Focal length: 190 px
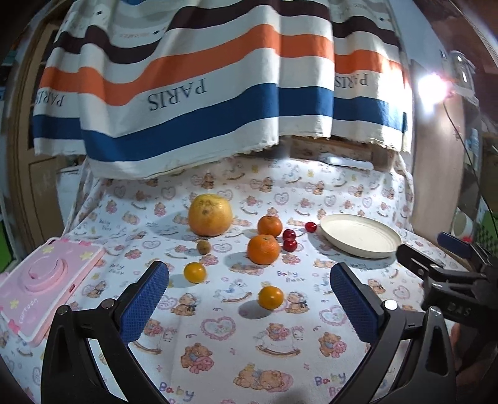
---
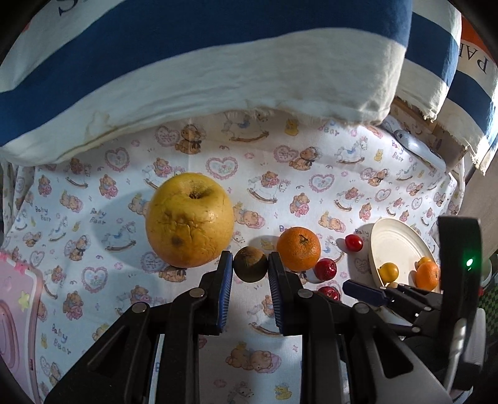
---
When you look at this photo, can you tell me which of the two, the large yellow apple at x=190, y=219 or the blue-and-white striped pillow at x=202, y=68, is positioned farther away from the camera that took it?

the large yellow apple

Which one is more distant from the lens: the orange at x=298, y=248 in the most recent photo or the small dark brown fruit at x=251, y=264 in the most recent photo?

the orange

